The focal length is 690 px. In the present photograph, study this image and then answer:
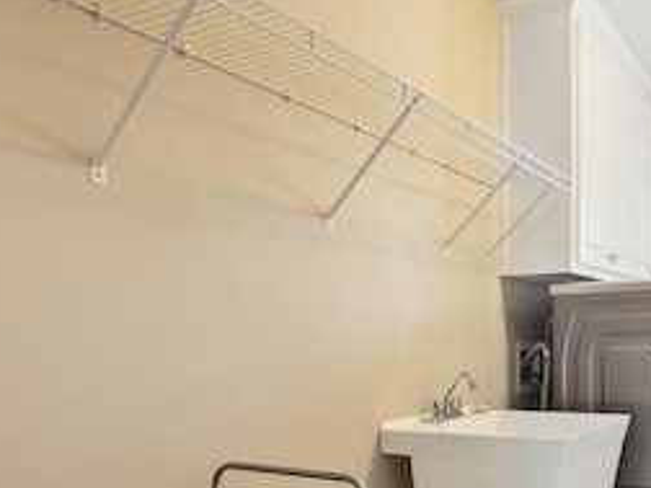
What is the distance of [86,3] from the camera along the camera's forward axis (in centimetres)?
138

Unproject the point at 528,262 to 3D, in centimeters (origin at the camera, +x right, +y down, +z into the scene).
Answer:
(81, 7, 266)

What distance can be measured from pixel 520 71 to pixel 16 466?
7.35 feet

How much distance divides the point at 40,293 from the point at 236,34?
72cm

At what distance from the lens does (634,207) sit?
10.7ft

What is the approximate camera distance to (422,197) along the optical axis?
7.59ft

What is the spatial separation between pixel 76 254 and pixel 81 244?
0.07 ft

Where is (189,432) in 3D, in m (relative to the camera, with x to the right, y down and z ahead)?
(-0.28, 0.41, 1.57)

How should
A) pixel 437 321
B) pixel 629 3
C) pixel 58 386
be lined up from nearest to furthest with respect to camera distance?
pixel 58 386, pixel 437 321, pixel 629 3

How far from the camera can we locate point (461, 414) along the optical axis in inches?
89.2

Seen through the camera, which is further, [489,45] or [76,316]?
[489,45]

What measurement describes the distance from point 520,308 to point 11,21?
81.8 inches

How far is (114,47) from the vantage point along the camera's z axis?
1548 mm

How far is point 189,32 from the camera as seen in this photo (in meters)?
1.67

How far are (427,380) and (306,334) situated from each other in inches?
23.7

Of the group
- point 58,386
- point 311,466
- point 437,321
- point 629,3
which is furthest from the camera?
point 629,3

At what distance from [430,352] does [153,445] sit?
106cm

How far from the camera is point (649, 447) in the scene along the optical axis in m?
2.30

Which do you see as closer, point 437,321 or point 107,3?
point 107,3

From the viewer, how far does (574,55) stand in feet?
8.78

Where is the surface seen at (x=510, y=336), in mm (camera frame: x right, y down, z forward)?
(770, 382, 2765)

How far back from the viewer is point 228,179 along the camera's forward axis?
1.72 m

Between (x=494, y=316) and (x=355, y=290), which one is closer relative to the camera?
(x=355, y=290)
